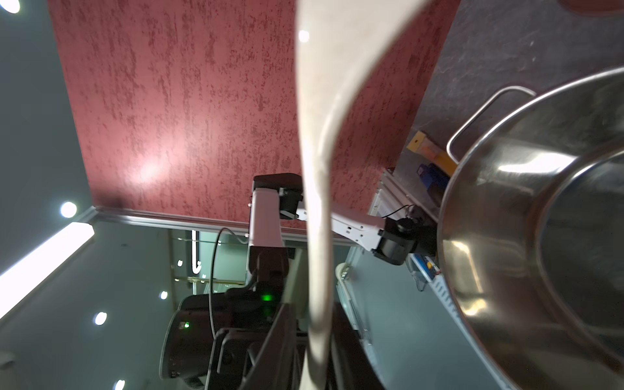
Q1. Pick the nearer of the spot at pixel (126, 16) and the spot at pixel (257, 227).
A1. The spot at pixel (257, 227)

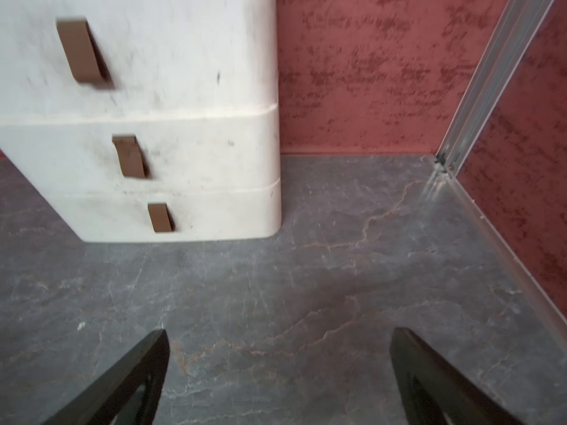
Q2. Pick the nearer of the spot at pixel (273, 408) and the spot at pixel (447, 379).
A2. The spot at pixel (447, 379)

